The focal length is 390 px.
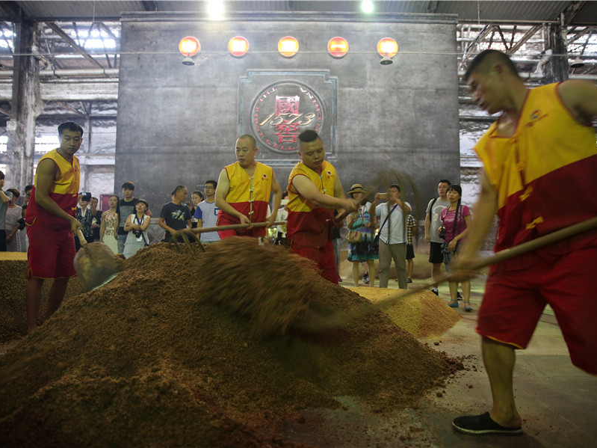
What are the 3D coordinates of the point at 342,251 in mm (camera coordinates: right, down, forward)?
(1112, 692, 9832)

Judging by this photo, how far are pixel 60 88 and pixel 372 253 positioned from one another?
12.3 metres

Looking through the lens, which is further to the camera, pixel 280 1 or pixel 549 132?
pixel 280 1

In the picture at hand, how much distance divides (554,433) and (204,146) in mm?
9236

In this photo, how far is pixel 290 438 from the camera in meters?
1.63

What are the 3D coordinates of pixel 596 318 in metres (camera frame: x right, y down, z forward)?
(1.10, 0.35, 1.42)

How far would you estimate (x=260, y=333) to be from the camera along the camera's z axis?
208 cm

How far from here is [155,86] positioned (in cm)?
1000

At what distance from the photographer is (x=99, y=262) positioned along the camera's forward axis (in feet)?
10.3

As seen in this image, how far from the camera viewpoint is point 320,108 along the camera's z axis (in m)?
9.59

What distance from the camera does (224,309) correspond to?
220 cm

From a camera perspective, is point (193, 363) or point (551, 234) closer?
point (551, 234)

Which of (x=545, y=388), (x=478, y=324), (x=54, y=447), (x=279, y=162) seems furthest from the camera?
(x=279, y=162)

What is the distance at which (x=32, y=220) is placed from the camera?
10.9 feet

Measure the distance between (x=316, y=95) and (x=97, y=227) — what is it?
18.8 ft

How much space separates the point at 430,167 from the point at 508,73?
8.14 m

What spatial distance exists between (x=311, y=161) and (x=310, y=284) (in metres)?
1.21

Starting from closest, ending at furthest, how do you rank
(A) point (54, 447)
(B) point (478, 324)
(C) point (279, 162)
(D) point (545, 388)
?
1. (A) point (54, 447)
2. (B) point (478, 324)
3. (D) point (545, 388)
4. (C) point (279, 162)

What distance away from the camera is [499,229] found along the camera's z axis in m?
1.85

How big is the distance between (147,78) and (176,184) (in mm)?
2815

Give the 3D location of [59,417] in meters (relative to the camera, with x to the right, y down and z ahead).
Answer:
(-0.88, 0.71, 1.47)

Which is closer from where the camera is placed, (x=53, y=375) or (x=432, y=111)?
(x=53, y=375)

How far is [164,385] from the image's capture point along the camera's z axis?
1553mm
